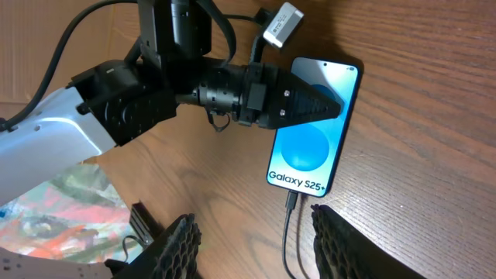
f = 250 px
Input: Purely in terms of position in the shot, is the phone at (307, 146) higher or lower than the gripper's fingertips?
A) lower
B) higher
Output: B)
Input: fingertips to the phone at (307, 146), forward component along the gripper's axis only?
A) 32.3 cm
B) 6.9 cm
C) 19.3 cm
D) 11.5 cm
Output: C)
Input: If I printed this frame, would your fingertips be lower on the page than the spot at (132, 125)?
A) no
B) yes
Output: B)
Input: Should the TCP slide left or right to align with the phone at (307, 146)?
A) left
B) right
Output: B)
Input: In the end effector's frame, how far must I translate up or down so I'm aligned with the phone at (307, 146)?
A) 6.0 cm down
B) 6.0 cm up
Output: A)
